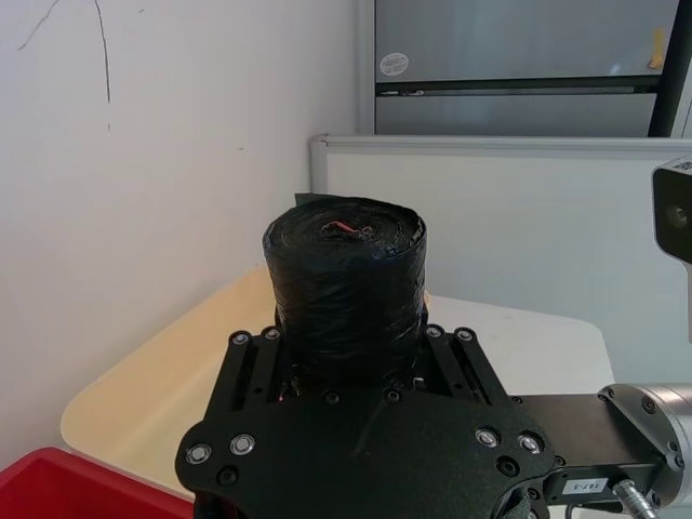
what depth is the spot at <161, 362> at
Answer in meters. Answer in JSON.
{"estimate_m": 0.485}
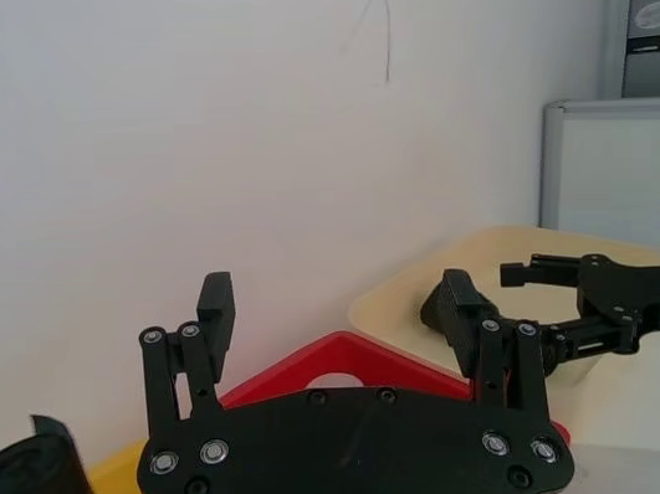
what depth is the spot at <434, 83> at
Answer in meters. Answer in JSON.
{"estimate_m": 0.664}
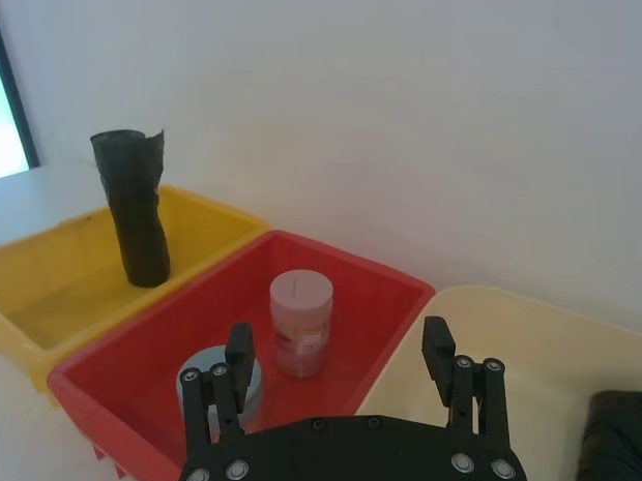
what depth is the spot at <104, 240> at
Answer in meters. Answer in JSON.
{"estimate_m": 0.460}
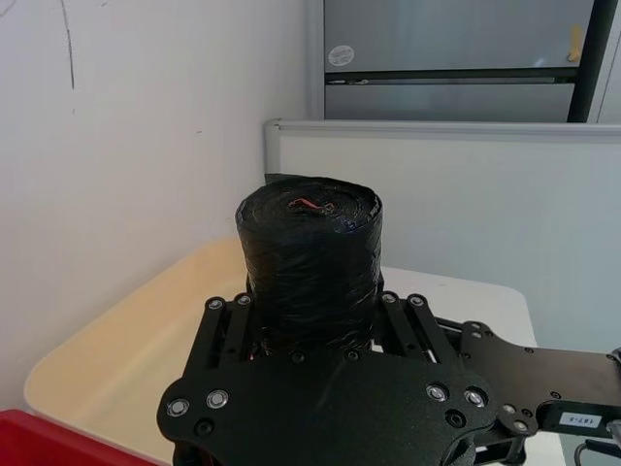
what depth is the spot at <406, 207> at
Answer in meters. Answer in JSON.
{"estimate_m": 0.793}
